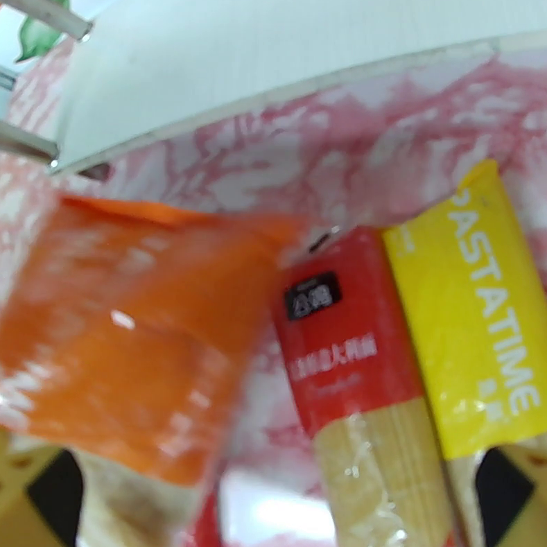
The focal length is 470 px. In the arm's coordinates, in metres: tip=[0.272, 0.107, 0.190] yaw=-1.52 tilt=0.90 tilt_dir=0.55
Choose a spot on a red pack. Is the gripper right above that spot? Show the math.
Red pack: pixel (351, 367)
Spot straight below the gripper: (446, 422)
Gap right in the picture ≈ -0.048 m
Gap up in the picture ≈ 0.033 m
Picture right, in the arm's axes = (cos(yaw), sin(yaw)) = (cos(-1.52), sin(-1.52)) = (0.051, -0.999)
Picture up, in the arm's axes = (-sin(yaw), cos(yaw)) = (0.999, 0.051)
Move = gap right × picture right + gap up × picture up = -0.048 × (0.051, -0.999) + 0.033 × (0.999, 0.051) = (0.031, 0.050) m
Goal = tip + move = (0.272, 0.107) + (0.031, 0.050) = (0.303, 0.157) m
Distance to move = √(0.031² + 0.050²) = 0.059 m
Lined up (within 0.02 m)? 0.059 ≥ 0.02, so no
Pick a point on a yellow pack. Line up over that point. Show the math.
Yellow pack: pixel (478, 313)
Spot straight below the gripper: (446, 422)
Gap right in the picture ≈ 0.022 m
Gap up in the picture ≈ 0.056 m
Picture right, in the arm's axes = (cos(yaw), sin(yaw)) = (cos(-1.52), sin(-1.52)) = (0.051, -0.999)
Picture up, in the arm's axes = (-sin(yaw), cos(yaw)) = (0.999, 0.051)
Move = gap right × picture right + gap up × picture up = 0.022 × (0.051, -0.999) + 0.056 × (0.999, 0.051) = (0.057, -0.019) m
Goal = tip + move = (0.272, 0.107) + (0.057, -0.019) = (0.329, 0.088) m
Distance to move = √(0.057² + (-0.019)²) = 0.060 m
Already lined up (within 0.02 m)? 0.060 ≥ 0.02, so no
